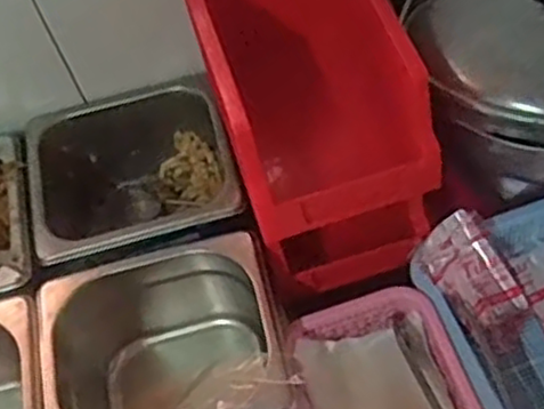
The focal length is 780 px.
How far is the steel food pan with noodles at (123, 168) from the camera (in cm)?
69.6
